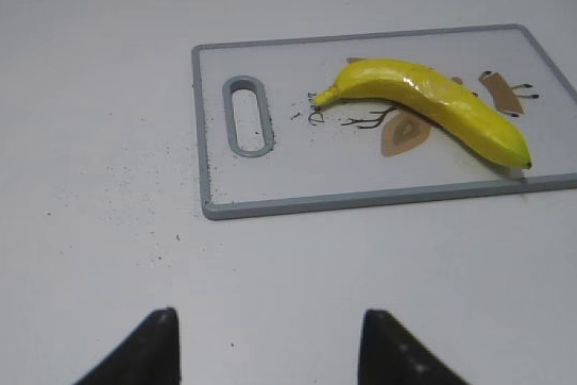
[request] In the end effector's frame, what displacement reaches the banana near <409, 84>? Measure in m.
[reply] 0.129m right / 0.015m up / 0.375m forward
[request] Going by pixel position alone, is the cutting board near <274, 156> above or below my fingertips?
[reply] above
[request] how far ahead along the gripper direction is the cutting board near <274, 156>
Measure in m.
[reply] 0.340m
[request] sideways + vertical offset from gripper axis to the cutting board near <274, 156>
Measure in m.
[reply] 0.009m right / 0.042m down
